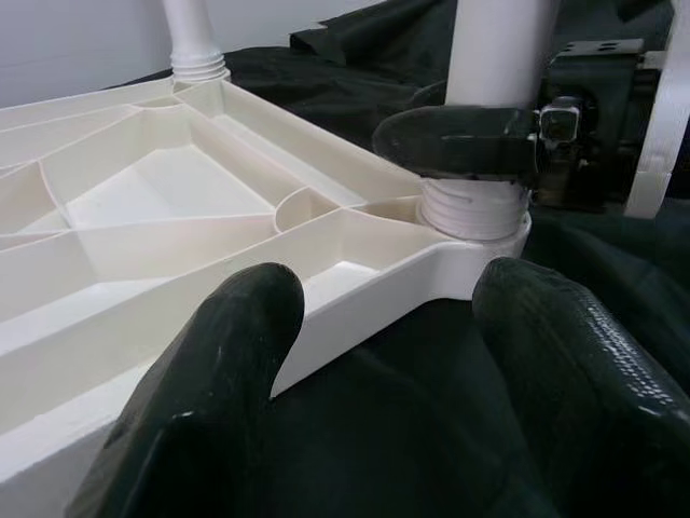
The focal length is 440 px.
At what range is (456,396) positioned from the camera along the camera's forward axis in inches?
6.70

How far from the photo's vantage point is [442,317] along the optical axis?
0.20m

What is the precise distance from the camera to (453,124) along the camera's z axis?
15.1 cm

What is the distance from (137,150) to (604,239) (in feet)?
1.05

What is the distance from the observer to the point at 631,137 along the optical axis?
0.14 meters

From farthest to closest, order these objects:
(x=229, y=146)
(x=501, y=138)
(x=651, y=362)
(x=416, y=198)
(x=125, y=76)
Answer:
1. (x=125, y=76)
2. (x=229, y=146)
3. (x=416, y=198)
4. (x=501, y=138)
5. (x=651, y=362)

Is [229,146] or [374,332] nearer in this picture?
[374,332]

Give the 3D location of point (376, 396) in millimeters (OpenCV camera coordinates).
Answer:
(10, 52, 171)

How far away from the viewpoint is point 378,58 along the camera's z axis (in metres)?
0.54

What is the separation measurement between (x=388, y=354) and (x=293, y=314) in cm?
9.9

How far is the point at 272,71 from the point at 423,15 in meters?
0.22

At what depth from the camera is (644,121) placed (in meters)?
0.14

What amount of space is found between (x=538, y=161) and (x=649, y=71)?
3.9 cm

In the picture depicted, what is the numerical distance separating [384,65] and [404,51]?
0.04 meters

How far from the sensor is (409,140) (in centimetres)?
16.1

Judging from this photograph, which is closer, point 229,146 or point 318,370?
point 318,370

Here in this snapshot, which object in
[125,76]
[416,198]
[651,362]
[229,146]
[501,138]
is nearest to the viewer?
[651,362]

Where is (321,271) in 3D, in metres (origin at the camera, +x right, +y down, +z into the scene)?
(-0.014, 0.004, 0.212)

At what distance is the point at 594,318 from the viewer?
0.07m

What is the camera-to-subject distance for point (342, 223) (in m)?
0.21

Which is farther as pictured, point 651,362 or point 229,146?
point 229,146

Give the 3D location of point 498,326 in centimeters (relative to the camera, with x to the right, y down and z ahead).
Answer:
(2.9, 1.3, 8.8)

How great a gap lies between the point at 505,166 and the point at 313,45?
0.46m
